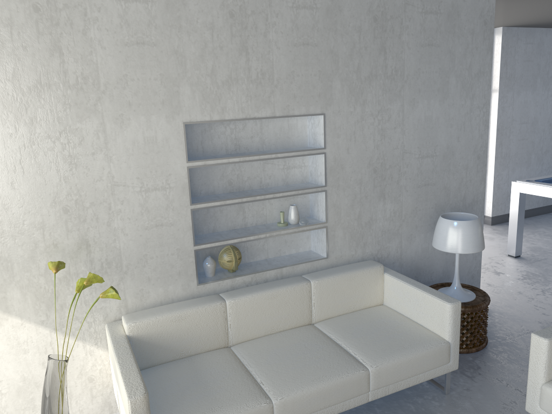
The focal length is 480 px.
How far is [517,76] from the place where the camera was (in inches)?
239

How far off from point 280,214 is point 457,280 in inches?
53.1

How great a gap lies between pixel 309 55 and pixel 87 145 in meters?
1.42

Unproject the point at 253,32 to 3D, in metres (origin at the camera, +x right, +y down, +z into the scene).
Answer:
(-0.13, -1.02, 2.79)

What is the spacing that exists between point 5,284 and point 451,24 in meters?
3.28

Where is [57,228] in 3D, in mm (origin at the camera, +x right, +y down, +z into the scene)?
(-1150, 115, 2521)

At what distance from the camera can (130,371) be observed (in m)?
2.19

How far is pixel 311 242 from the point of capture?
11.4 feet

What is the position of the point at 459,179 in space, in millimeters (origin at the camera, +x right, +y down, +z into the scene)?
(1427, -212, 3716)

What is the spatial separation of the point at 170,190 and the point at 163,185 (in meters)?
0.05

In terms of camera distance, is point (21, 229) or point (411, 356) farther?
point (411, 356)

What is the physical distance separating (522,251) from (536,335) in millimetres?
3301

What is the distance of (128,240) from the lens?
2693 mm

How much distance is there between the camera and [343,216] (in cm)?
330

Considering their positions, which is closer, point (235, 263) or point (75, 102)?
point (75, 102)

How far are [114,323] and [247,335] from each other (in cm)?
76

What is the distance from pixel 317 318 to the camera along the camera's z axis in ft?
10.1

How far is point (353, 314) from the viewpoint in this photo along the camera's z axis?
3.14 meters

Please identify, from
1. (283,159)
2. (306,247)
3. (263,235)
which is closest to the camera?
(263,235)

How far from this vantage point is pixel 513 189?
4.99 meters

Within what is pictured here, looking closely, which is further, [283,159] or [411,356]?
[283,159]

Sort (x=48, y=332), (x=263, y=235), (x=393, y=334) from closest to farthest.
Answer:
(x=48, y=332) < (x=393, y=334) < (x=263, y=235)

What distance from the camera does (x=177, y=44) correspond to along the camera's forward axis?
2.61 meters
